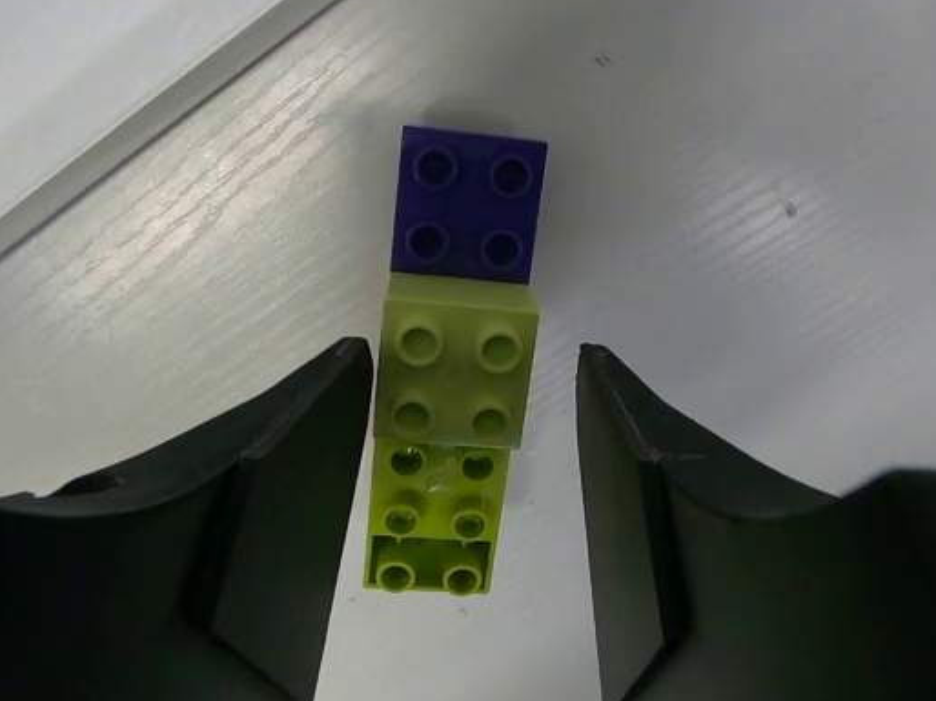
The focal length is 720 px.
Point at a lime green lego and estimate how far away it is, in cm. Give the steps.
Position in the image: (459, 335)
Opposite edges: (448, 442), (464, 279)
Size in the image = √((464 - 448)² + (442 - 279)²) = 164 px
Actual size ≈ 3.4 cm
Distance from the camera = focal length × actual size / size in the image = 720 × 3.4 / 164 = 14.9 cm
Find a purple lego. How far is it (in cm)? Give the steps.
Position in the image: (470, 188)
Opposite edges: (397, 197), (538, 214)
Size in the image = √((538 - 397)² + (214 - 197)²) = 142 px
Actual size ≈ 3.0 cm
Distance from the camera = focal length × actual size / size in the image = 720 × 3.0 / 142 = 15.2 cm
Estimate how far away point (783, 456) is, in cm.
20.4
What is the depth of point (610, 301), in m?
0.186
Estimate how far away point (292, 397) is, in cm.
10.7
